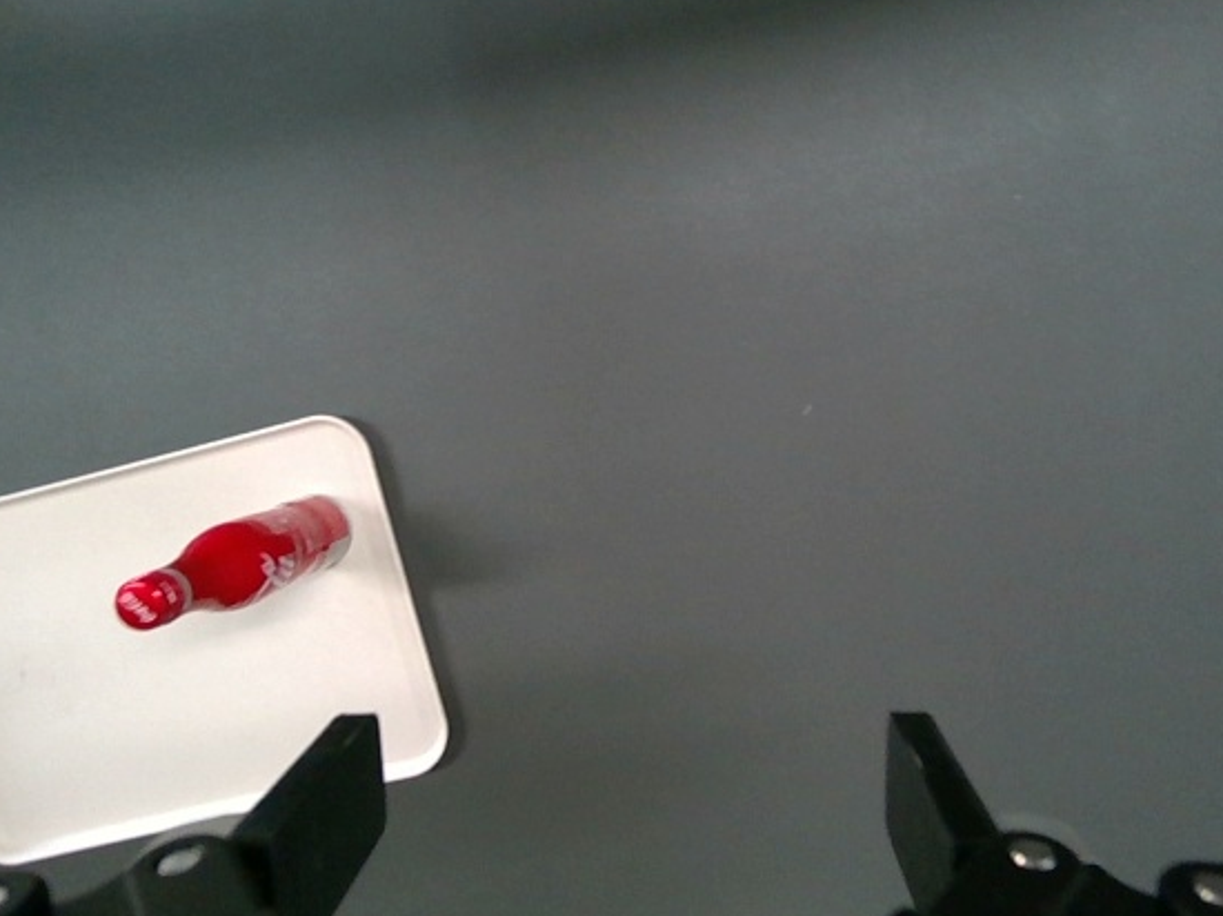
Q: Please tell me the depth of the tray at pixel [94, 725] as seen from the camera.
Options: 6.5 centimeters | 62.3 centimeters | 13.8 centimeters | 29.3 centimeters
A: 62.3 centimeters
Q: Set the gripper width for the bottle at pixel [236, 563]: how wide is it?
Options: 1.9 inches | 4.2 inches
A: 1.9 inches
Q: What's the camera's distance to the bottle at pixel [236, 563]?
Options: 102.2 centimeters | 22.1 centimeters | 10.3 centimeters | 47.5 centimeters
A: 47.5 centimeters
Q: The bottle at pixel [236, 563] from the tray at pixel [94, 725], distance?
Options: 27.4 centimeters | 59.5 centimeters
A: 27.4 centimeters
